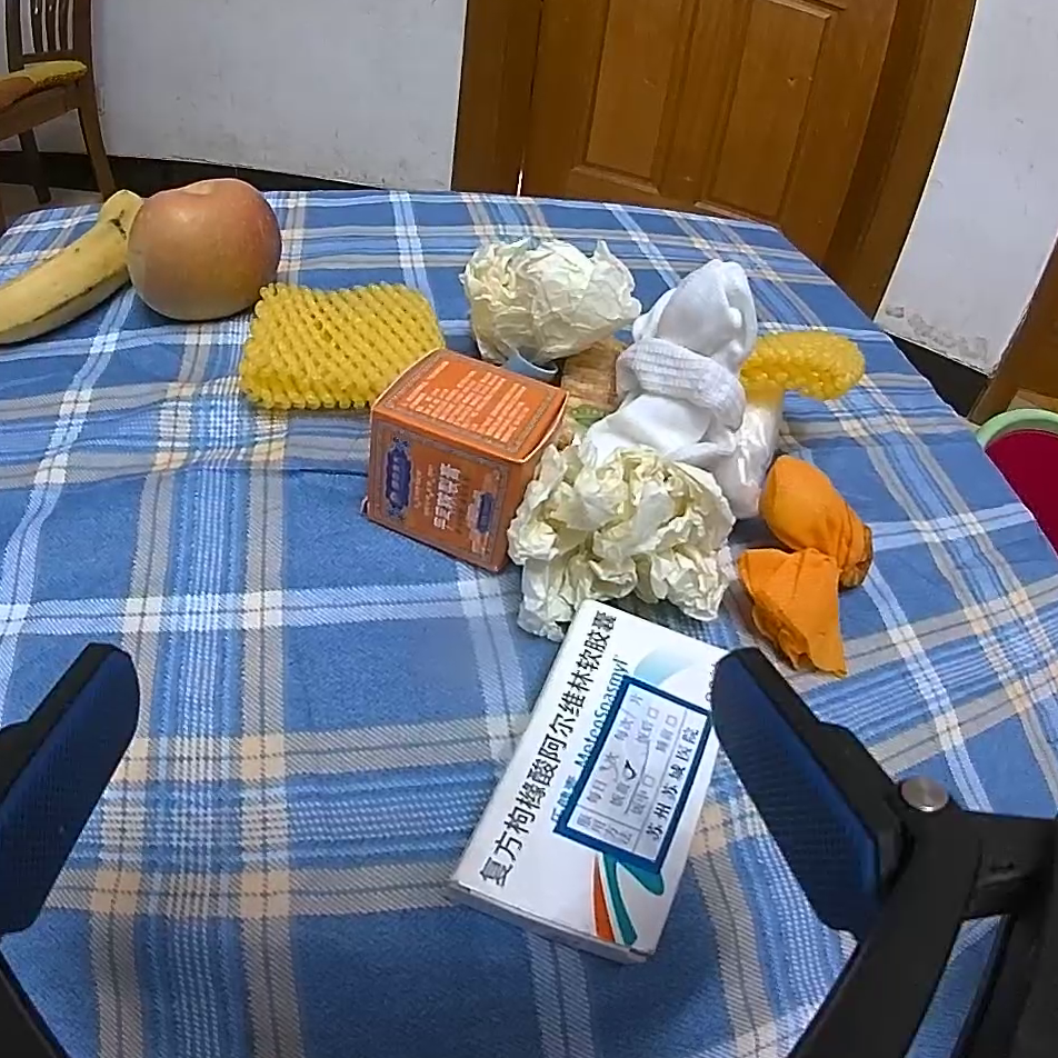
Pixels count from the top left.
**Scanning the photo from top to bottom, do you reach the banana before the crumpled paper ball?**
yes

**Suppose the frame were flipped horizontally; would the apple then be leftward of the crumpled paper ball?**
no

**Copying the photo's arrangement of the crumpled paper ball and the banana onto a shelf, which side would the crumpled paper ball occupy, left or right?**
right

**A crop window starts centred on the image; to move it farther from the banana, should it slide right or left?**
right

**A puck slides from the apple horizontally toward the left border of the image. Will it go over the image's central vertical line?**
no

